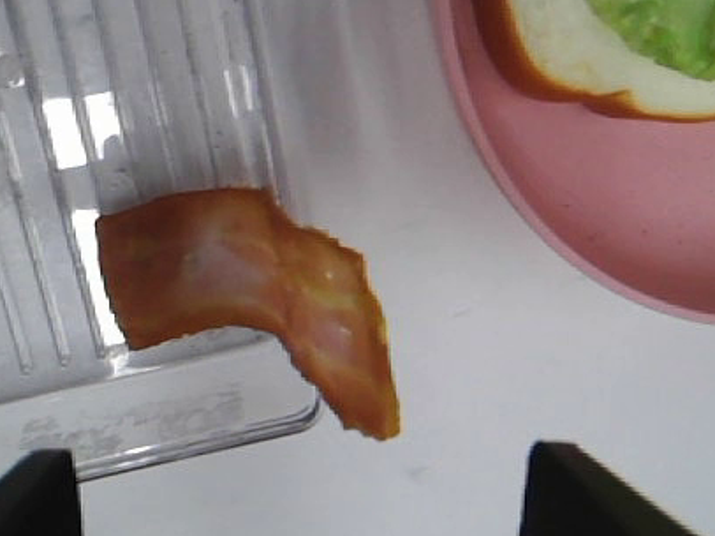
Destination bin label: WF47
(1) Tell me the distance from the camera to the point at 395,371.
Solution: The depth is 27.3 centimeters.
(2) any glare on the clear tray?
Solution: Yes, there are bright white reflections on the clear ridged tray.
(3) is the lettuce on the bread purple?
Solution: No, it's green.
(4) How far off is the bacon strip at 250,291 from whoever took this picture?
Solution: Maybe 24.5 centimeters.
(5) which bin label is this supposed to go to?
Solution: It should go to the bin labelled WF47.
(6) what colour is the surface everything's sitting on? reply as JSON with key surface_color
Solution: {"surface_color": "white"}
